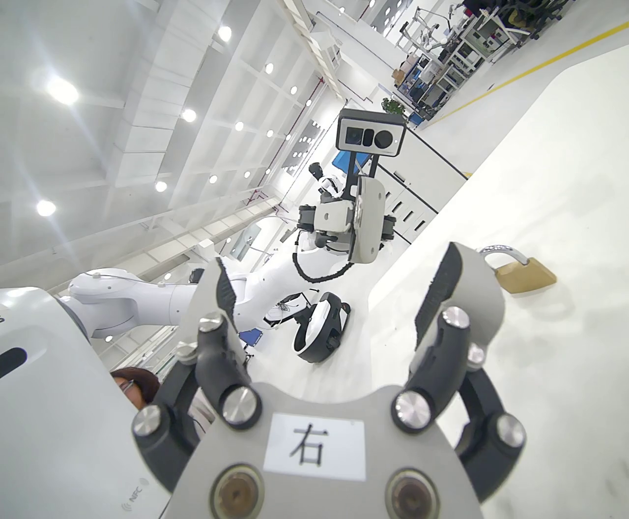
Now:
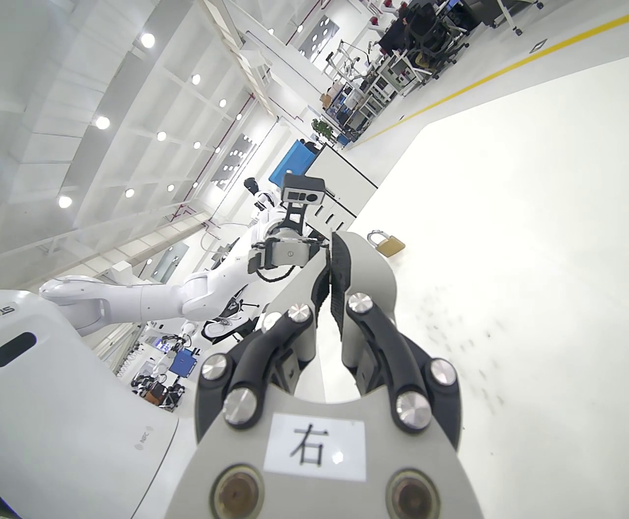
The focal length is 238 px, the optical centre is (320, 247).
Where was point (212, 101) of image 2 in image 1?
[284, 89]
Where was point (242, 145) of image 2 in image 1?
[310, 131]
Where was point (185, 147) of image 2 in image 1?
[259, 135]
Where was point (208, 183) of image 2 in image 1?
[279, 169]
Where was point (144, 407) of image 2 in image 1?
hidden
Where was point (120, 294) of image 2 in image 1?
[150, 294]
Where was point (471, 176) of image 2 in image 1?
out of view
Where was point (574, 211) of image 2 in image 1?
out of view
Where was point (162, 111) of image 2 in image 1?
[236, 101]
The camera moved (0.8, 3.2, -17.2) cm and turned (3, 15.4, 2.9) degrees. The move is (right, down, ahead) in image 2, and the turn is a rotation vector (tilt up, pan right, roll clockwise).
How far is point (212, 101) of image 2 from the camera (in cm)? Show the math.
In image 1: (284, 89)
Lens distortion: small
With the camera's turn undone = (284, 89) rotated by (-3, -15.4, -2.9) degrees = (208, 98)
Disparity in x = 208 - 212 = -4 px, too small to triangulate
Depth by eye ~ 485.6 cm
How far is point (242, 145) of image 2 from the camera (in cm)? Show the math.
In image 1: (310, 131)
Lens distortion: small
With the camera's turn undone = (310, 131) rotated by (-3, -15.4, -2.9) degrees = (239, 143)
Disparity in x = 239 - 242 = -3 px, too small to triangulate
Depth by eye ~ 579.1 cm
